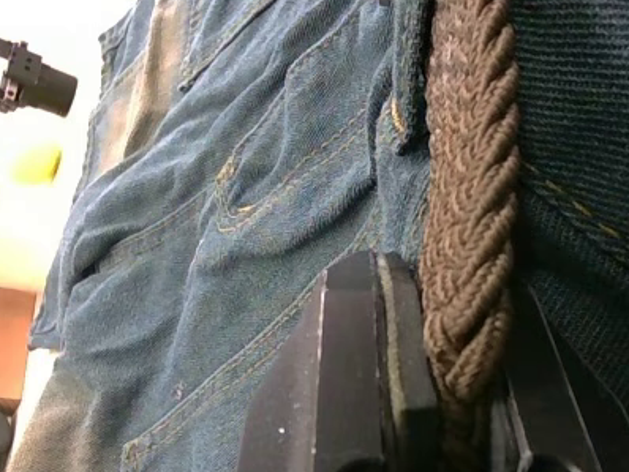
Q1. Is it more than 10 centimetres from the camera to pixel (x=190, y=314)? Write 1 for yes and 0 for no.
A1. 1

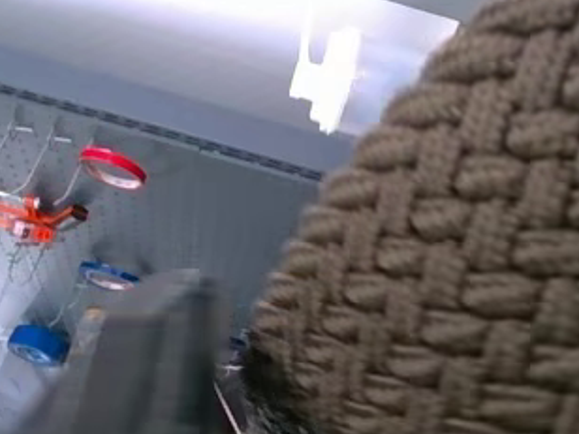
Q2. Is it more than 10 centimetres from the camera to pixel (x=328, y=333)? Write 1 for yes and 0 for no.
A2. 0

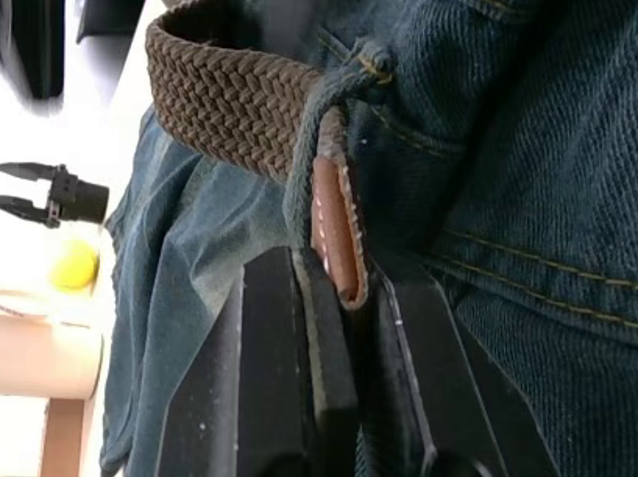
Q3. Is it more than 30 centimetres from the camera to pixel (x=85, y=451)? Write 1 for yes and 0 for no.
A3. 1

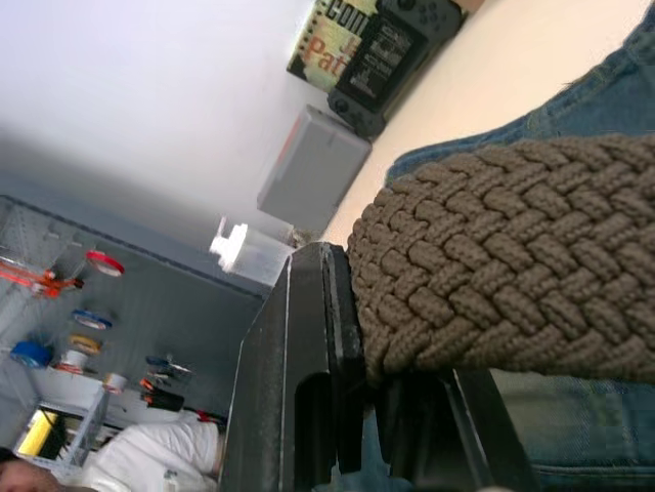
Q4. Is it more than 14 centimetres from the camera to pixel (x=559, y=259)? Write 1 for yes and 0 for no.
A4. 0

